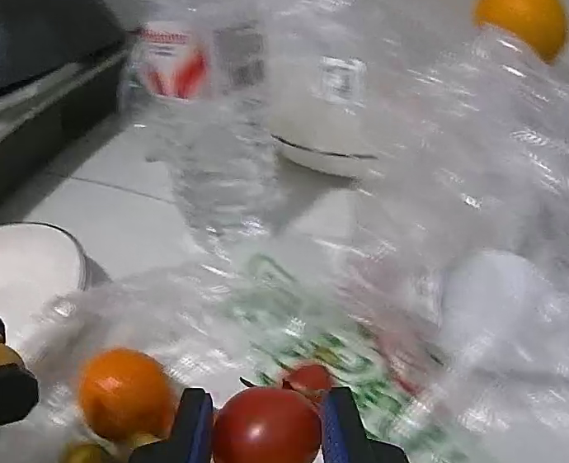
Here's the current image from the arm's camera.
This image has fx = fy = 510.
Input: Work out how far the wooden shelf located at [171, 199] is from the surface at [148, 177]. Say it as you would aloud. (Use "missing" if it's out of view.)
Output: missing
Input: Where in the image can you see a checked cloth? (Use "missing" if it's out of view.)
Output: missing
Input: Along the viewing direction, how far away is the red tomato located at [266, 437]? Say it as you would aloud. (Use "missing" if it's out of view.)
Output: eleven centimetres
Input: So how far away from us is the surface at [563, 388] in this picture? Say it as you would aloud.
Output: nineteen centimetres
